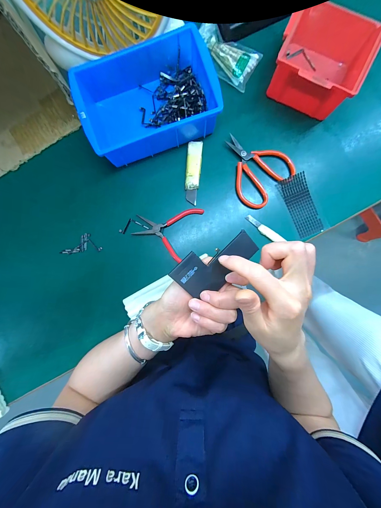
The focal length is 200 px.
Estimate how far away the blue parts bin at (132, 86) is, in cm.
30.9
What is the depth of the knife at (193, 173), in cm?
33.7
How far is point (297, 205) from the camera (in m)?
0.33
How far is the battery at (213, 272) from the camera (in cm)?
22.5
